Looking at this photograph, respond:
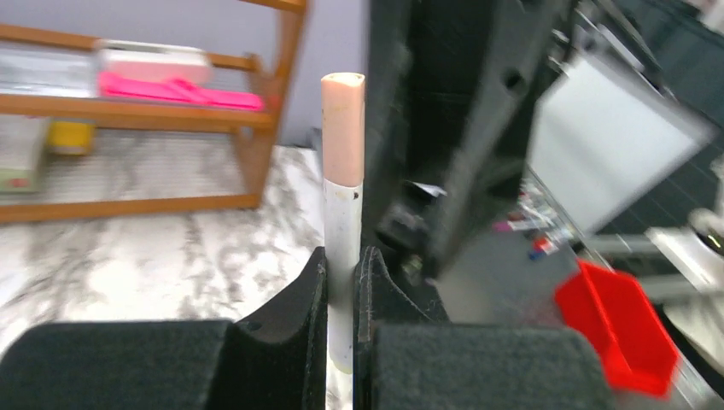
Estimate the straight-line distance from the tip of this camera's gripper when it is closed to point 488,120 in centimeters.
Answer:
7.7

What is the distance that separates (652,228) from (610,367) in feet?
5.51

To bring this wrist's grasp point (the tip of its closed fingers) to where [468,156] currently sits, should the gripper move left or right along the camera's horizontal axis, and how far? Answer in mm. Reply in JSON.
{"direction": "right", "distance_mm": 47}

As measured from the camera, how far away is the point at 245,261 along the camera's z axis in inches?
18.62

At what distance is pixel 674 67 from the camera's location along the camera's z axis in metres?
1.85

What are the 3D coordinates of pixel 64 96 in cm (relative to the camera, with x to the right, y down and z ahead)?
(-27.9, -10.4, 34.0)

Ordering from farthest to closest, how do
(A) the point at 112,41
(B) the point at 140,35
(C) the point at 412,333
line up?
(B) the point at 140,35, (A) the point at 112,41, (C) the point at 412,333

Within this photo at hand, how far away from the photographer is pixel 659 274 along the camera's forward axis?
819 mm

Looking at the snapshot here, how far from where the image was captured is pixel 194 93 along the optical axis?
1.314 feet

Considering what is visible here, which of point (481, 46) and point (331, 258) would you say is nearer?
point (331, 258)

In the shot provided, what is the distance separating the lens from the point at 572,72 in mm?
2387

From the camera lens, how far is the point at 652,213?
180.2 centimetres

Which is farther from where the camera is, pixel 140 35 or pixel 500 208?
pixel 140 35

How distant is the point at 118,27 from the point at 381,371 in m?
0.64

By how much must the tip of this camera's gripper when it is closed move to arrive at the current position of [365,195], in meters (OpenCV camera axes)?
(0.007, -0.024, 0.006)

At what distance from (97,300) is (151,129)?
0.938 feet

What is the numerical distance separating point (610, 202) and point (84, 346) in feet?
8.42

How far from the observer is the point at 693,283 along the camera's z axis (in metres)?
0.78

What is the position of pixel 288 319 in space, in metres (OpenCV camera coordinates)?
(-0.016, 0.023, 0.077)

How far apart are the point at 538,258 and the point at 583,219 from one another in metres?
1.89

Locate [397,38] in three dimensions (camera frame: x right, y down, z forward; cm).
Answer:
(1.4, -7.6, 16.4)

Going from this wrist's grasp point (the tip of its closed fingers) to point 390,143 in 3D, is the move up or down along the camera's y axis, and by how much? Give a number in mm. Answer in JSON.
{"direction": "up", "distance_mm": 48}

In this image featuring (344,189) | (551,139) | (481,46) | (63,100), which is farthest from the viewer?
(551,139)

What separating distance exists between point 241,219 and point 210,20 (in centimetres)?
29.4

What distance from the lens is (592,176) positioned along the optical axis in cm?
224.3

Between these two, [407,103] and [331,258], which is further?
[407,103]

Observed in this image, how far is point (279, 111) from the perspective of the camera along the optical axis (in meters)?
0.42
